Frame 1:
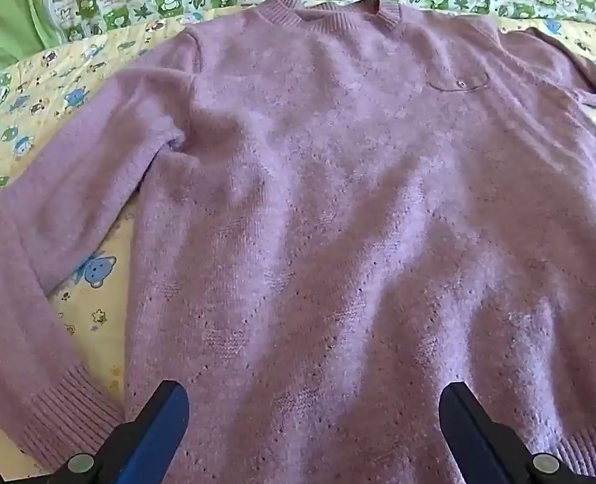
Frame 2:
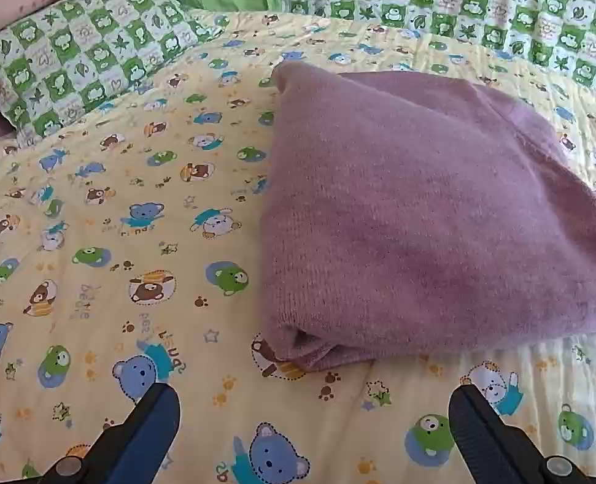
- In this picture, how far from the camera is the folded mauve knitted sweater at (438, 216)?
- The folded mauve knitted sweater at (438, 216) sits 7.5 inches from the camera.
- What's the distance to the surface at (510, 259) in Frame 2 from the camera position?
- The z-distance from the camera to the surface at (510, 259) in Frame 2 is 6.9 inches.
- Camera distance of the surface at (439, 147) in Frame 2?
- The distance between the camera and the surface at (439, 147) in Frame 2 comes out to 9.0 inches.
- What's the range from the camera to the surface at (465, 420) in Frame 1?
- The distance between the camera and the surface at (465, 420) in Frame 1 comes out to 3.3 inches.
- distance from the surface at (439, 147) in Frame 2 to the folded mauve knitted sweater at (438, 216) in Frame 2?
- A straight line from the surface at (439, 147) in Frame 2 to the folded mauve knitted sweater at (438, 216) in Frame 2 would be 2.5 inches long.
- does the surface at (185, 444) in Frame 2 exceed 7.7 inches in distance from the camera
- No
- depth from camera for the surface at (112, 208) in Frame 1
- The surface at (112, 208) in Frame 1 has a depth from the camera of 10.4 inches.
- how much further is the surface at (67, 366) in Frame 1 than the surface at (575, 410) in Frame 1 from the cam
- The surface at (67, 366) in Frame 1 is more remote from the camera than the surface at (575, 410) in Frame 1 by 1.4 inches.
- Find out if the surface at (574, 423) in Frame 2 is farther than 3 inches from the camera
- Yes
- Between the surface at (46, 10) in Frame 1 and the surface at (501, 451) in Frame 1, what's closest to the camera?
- Measured from the camera, the closer of the surface at (46, 10) in Frame 1 and the surface at (501, 451) in Frame 1 is the surface at (501, 451) in Frame 1.
